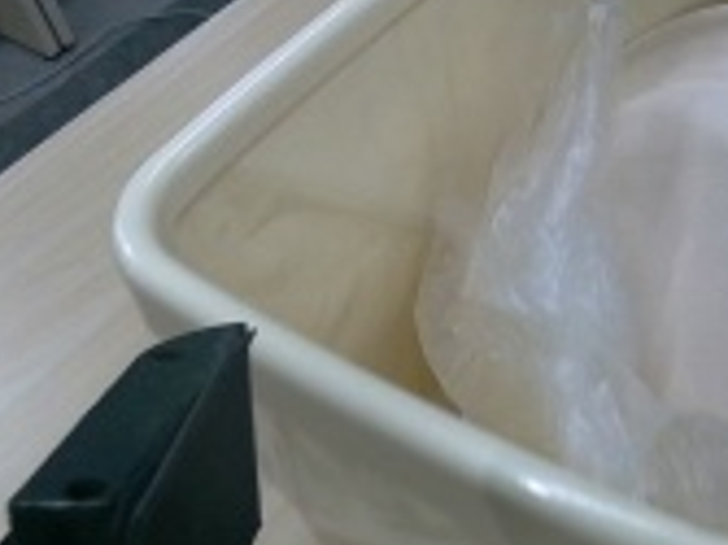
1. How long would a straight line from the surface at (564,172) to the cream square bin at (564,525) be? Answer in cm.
roughly 11.4 cm
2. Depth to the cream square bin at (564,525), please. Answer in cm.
roughly 13.1 cm
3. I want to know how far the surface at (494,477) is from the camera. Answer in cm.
roughly 13.7 cm
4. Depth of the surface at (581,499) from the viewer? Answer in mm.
roughly 130 mm
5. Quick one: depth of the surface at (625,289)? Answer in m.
roughly 0.206 m
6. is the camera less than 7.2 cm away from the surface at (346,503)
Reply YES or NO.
NO
